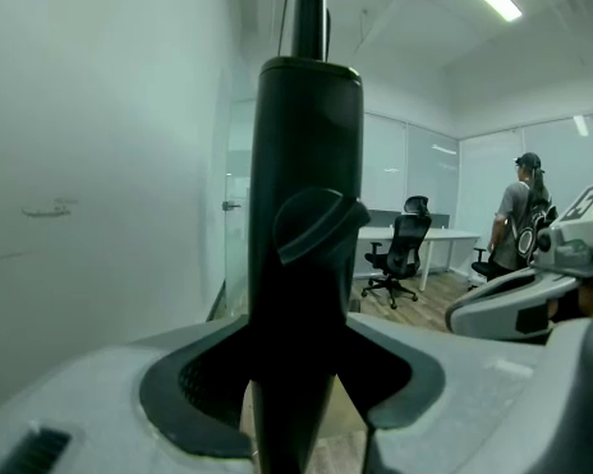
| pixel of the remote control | can't see any remote control |
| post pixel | (x=306, y=217) |
